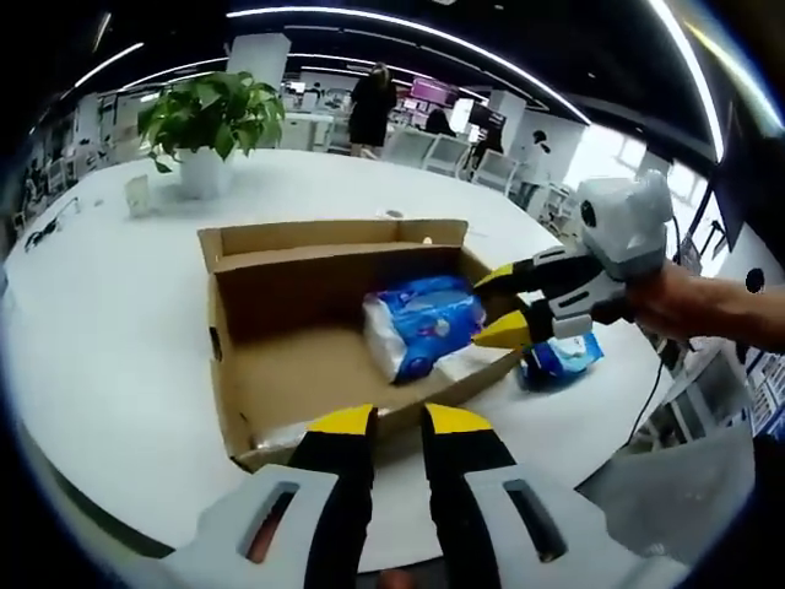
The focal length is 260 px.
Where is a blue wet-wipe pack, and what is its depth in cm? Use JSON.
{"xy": [421, 319], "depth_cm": 25.4}
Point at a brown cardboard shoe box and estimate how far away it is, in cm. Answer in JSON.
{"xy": [290, 282], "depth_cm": 23.7}
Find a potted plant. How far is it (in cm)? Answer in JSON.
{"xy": [218, 115], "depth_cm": 30.7}
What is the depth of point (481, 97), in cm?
515.3
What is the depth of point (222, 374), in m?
0.134
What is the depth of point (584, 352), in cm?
31.7
